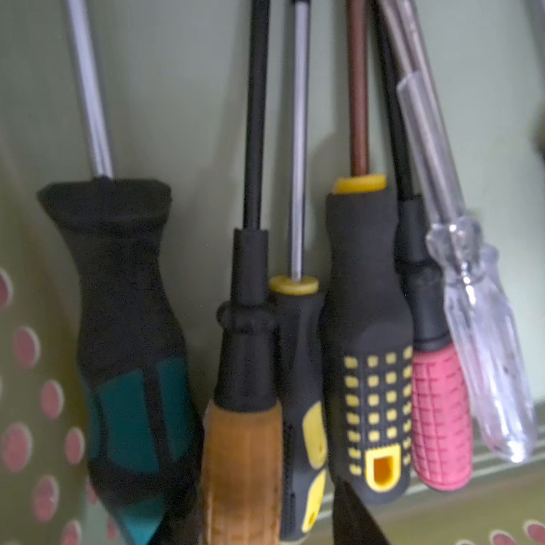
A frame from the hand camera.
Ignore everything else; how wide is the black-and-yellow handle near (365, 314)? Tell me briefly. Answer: It's about 2.6 cm across.
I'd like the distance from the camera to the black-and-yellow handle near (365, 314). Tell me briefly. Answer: 9.6 cm.
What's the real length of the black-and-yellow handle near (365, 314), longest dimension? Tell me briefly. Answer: It measures roughly 9.2 cm.
